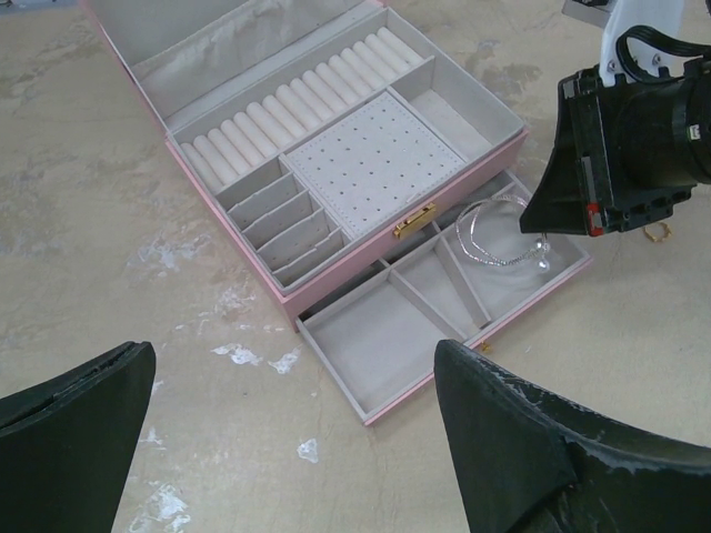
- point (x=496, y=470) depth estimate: 10.1 centimetres
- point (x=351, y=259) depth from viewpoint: 33.9 centimetres
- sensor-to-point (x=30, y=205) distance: 43.5 centimetres
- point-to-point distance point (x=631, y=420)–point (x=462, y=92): 28.5 centimetres
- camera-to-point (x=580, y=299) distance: 40.3 centimetres
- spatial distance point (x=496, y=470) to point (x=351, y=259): 24.5 centimetres
